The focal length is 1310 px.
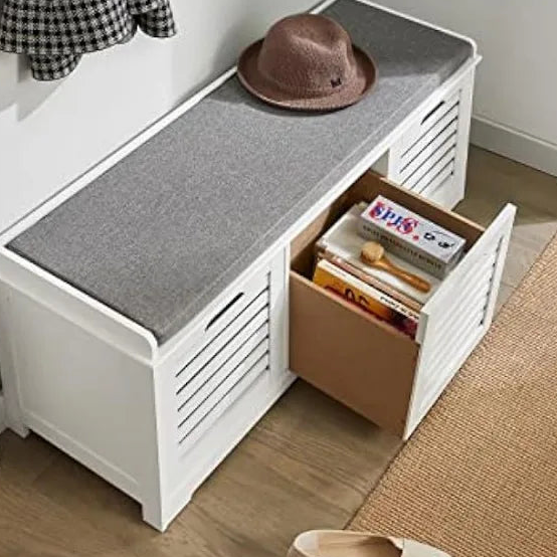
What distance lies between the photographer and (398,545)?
202 centimetres

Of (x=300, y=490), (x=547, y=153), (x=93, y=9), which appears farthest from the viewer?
(x=547, y=153)

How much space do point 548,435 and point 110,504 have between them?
0.75 metres

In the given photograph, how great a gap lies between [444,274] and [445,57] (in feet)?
1.54

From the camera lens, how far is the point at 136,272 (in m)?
1.94

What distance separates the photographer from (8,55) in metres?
1.87

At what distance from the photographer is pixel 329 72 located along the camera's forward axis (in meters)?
2.25

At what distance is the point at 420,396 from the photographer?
85.5 inches

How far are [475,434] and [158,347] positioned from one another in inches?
25.9

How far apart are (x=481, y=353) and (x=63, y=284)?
0.84 metres

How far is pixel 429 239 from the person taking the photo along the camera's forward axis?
7.12ft

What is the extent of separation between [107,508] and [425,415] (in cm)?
57

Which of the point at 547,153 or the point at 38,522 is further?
the point at 547,153

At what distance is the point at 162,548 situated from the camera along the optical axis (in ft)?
6.80

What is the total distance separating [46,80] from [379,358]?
682 mm

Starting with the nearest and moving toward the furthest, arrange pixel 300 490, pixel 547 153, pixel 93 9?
pixel 93 9 < pixel 300 490 < pixel 547 153

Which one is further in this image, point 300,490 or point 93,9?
point 300,490

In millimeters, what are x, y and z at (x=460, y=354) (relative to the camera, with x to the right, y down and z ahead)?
(320, 133, 2310)

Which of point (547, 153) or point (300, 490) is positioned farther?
point (547, 153)

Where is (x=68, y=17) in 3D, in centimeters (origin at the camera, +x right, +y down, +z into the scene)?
(-29, -36, 181)

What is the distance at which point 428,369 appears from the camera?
2.14m

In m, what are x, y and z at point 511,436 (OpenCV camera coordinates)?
(0.40, 0.27, 2.25)

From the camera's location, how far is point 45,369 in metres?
2.07
